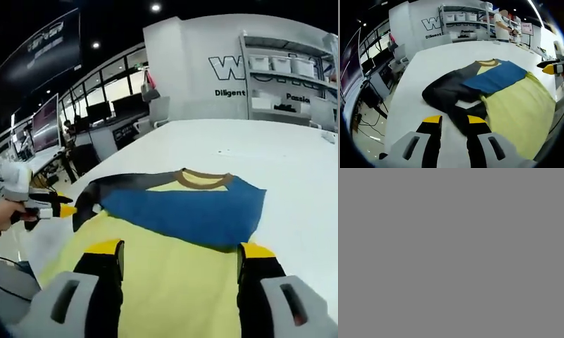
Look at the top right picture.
- sensor-to-broad white tabletop @ <445, 63> distance: 38 cm
- farther-by the spot at pixel <487, 34> vs the spot at pixel <400, 112>: 167 cm
- the spot at pixel <456, 45> z distance from camera: 75 cm
